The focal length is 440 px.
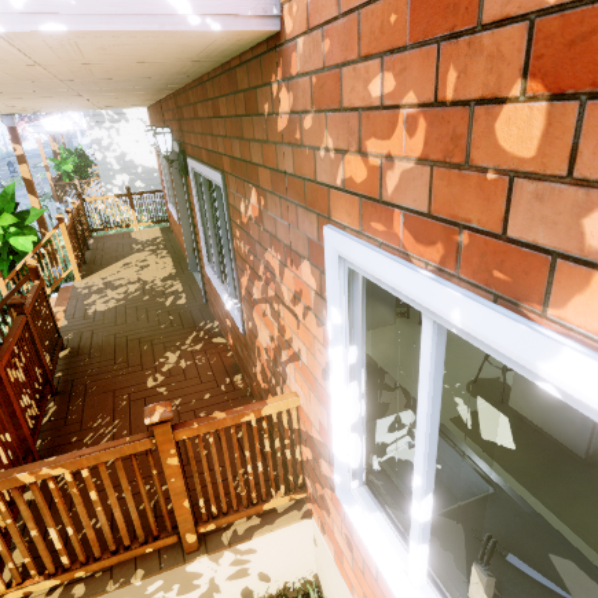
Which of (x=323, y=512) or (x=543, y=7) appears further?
(x=323, y=512)

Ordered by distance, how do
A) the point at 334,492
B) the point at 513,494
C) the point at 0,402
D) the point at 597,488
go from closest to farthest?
the point at 513,494 → the point at 334,492 → the point at 597,488 → the point at 0,402

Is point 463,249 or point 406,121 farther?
point 406,121

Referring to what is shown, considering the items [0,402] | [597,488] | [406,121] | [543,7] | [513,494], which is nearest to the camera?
[543,7]

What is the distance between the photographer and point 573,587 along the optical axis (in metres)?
1.56

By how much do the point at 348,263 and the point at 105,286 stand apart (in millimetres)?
6887

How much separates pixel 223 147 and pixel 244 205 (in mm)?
574

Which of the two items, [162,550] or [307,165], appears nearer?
[307,165]

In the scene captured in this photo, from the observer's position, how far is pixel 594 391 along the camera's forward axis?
0.72 m

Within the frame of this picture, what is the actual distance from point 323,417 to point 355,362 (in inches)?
22.6

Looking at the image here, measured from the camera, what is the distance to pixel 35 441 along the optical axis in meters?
3.66

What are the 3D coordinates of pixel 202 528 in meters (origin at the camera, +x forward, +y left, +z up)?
(2.74, 0.61, -1.46)

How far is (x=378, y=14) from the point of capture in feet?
3.81

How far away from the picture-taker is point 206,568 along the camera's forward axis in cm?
279

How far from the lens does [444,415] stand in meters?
3.82

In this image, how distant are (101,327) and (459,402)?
15.4 ft

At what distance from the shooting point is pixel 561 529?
2704 mm

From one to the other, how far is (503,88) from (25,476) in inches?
102

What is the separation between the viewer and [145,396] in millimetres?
4424

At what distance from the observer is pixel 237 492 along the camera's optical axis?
3.18 meters

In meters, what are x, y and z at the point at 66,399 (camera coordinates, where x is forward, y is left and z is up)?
(4.48, 2.35, -1.02)

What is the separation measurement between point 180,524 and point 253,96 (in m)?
2.50

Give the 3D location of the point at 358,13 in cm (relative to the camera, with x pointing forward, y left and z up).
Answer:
(125, -17, 79)
